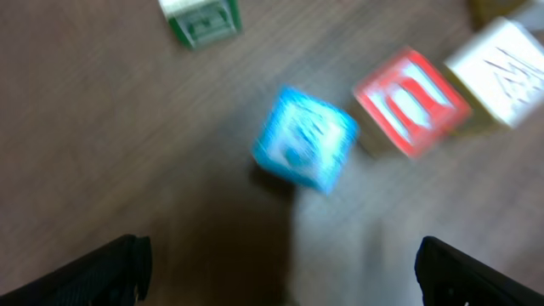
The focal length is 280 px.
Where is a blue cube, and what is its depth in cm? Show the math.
Pixel: (308, 136)
Edges: (287, 179), (324, 102)
Apparent size = sqrt((324 - 287)^2 + (179 - 102)^2) = 85 px
Real size: about 3.1 cm
Depth = focal length * real size / apparent size = 280 * 3.1 / 85 = 10.2 cm
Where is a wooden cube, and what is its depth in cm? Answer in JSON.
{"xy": [205, 21], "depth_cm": 12.2}
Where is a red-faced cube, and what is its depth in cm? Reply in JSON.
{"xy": [412, 109], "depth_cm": 10.1}
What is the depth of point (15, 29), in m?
0.140
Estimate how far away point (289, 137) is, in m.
0.101
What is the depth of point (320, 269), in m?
0.126
